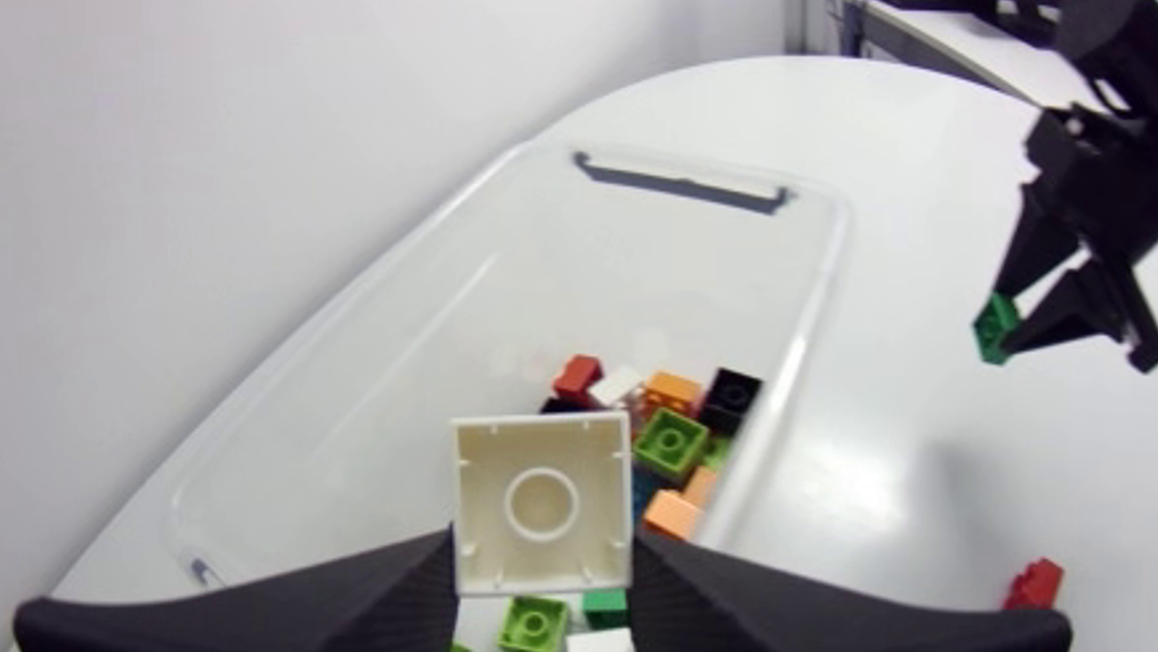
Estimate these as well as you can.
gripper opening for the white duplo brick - 3 centimeters
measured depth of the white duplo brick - 10 centimeters
